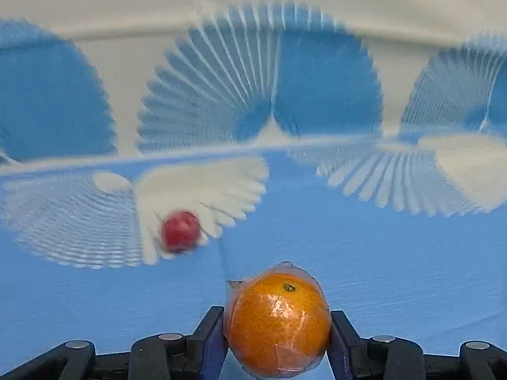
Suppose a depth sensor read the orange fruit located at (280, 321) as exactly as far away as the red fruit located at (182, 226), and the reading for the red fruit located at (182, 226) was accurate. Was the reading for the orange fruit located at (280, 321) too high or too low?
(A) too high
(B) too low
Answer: (A) too high
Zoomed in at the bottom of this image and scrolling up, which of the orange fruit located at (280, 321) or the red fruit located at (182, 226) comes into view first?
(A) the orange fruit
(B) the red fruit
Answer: (A) the orange fruit
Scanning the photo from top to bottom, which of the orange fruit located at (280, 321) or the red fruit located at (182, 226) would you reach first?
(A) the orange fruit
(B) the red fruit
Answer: (B) the red fruit
